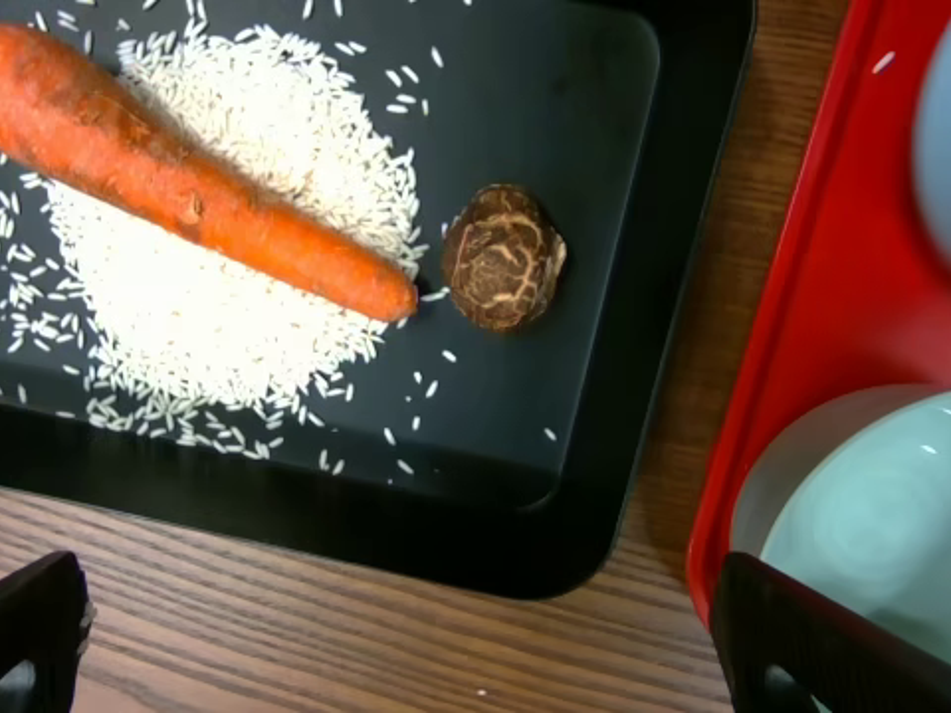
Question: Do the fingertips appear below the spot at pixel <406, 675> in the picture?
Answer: Nope.

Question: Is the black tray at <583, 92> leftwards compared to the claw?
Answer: Nope.

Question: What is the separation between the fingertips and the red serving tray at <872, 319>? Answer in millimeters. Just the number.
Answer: 190

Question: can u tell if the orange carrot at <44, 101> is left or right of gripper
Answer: left

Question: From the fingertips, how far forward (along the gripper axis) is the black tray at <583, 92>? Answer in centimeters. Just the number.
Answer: 14.2

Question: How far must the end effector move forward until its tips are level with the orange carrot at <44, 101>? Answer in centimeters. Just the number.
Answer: 11.6

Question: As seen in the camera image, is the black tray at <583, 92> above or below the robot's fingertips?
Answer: Above.

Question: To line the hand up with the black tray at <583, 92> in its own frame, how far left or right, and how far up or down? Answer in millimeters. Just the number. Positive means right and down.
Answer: [55, -59]

